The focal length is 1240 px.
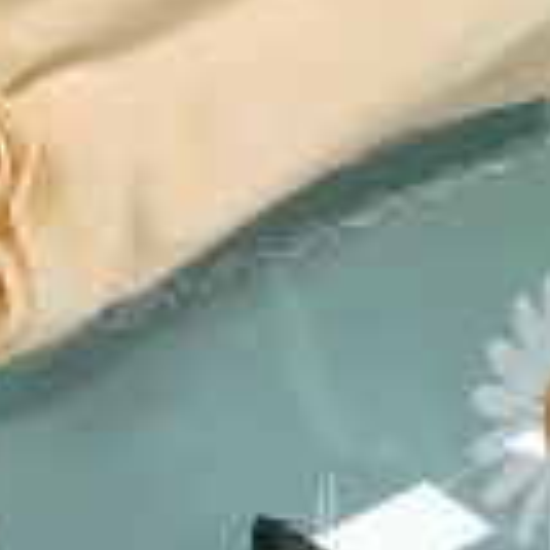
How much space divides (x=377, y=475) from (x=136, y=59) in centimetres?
18.1

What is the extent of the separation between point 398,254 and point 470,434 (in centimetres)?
8.1

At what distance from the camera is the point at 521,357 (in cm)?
51.1

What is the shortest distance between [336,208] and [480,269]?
7.6 centimetres

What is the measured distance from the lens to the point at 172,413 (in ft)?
1.352

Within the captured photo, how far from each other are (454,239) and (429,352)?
45 millimetres

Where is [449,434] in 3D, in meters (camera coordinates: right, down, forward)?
(0.068, 0.062, 0.488)

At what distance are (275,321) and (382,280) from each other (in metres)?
0.051

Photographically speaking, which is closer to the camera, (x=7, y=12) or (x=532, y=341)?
(x=7, y=12)

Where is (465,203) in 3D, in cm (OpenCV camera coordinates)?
(7.2, -2.7, 48.9)

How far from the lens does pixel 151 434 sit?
0.408m

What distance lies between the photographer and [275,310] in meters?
0.437

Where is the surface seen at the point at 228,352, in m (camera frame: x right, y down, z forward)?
(-0.016, 0.026, 0.426)

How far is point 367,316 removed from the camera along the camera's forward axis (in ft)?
1.515

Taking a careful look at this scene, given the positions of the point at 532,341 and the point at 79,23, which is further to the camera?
the point at 532,341

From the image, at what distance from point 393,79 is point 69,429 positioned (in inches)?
7.00

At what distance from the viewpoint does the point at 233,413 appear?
42.7cm

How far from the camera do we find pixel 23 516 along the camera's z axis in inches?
14.94

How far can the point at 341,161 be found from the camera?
450 millimetres

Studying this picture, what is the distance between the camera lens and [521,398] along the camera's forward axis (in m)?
0.512
